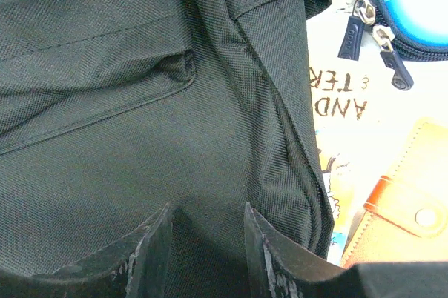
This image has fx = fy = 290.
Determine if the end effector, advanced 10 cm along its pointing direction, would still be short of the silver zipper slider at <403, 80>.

no

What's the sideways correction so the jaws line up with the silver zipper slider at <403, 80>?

Roughly 11.1 cm to the right for the silver zipper slider at <403, 80>.

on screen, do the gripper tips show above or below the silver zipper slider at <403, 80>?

The gripper tips appear below the silver zipper slider at <403, 80> in the 2D image.

